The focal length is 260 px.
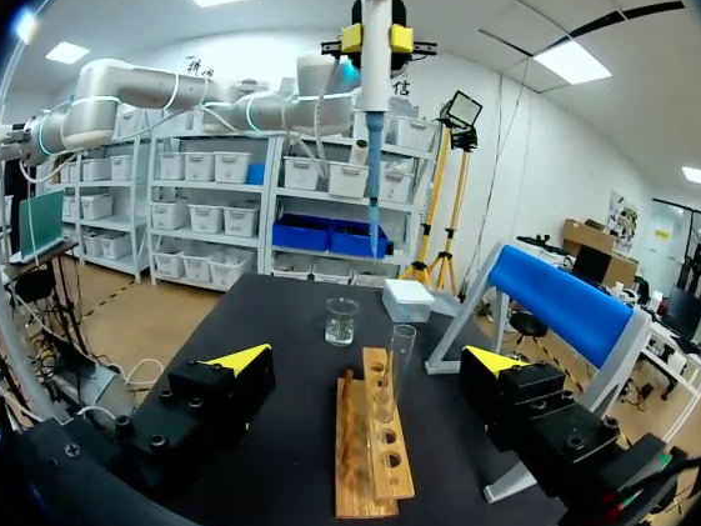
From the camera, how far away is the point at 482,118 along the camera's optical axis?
83.99 inches

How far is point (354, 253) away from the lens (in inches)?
75.96

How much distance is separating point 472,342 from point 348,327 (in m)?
0.31

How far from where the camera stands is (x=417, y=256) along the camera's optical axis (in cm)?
197.3

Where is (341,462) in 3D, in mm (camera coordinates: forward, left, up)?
(253, 16, -244)

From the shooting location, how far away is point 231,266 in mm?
1908

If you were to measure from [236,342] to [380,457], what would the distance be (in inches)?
14.40

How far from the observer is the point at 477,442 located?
0.29 m

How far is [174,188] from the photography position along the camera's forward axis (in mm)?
2176

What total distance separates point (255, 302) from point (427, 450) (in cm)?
51.5

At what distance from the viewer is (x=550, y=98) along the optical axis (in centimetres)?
199.3

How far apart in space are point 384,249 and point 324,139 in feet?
3.00

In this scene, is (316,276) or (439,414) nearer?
(439,414)

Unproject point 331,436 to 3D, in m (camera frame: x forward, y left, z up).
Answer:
(0.307, 0.030, -0.240)

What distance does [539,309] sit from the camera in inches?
10.60

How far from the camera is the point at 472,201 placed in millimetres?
2391

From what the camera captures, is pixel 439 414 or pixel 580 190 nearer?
pixel 439 414

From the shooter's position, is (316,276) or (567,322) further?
(316,276)

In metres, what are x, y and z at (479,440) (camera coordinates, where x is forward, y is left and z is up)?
(0.295, -0.188, -0.271)

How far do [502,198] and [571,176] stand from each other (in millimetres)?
1246

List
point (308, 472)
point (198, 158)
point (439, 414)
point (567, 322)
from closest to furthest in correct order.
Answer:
point (567, 322) < point (308, 472) < point (439, 414) < point (198, 158)

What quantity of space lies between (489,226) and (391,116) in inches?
61.81

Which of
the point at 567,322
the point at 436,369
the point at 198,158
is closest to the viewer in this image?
the point at 567,322
